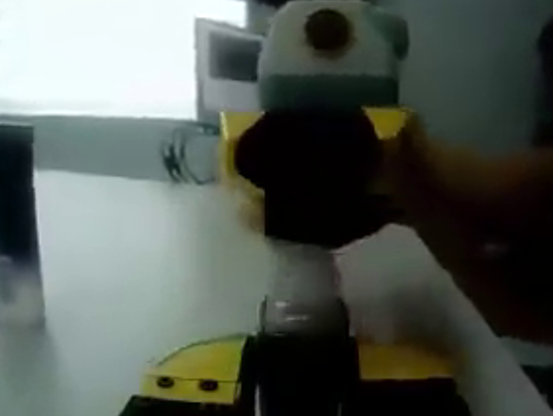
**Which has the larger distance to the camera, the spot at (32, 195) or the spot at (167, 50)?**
the spot at (167, 50)

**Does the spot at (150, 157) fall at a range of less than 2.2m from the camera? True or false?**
true

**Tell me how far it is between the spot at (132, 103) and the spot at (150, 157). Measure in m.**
0.19m

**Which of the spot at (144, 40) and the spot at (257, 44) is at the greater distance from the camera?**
the spot at (144, 40)

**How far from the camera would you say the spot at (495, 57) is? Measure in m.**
1.08m

